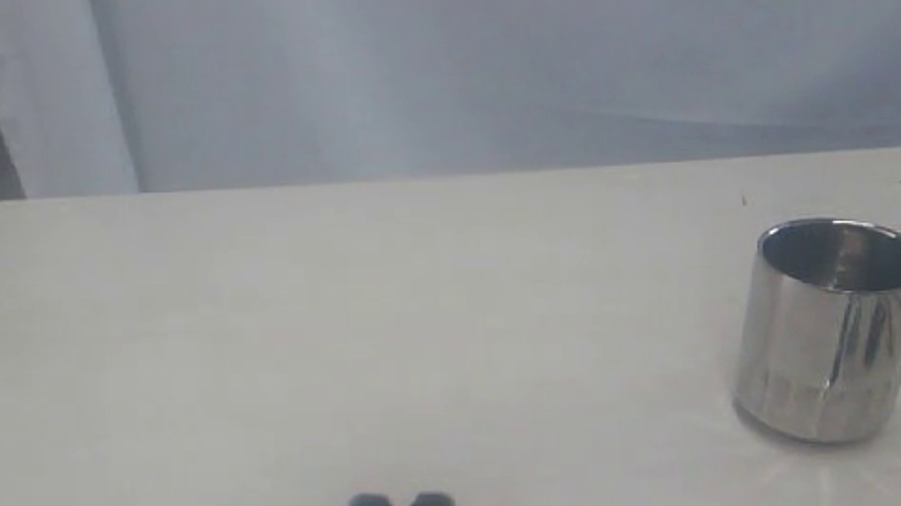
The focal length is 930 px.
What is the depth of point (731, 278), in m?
0.540
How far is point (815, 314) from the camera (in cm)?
37.6
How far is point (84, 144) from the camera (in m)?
0.833
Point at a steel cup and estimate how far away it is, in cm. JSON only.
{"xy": [830, 327], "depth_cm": 37.5}
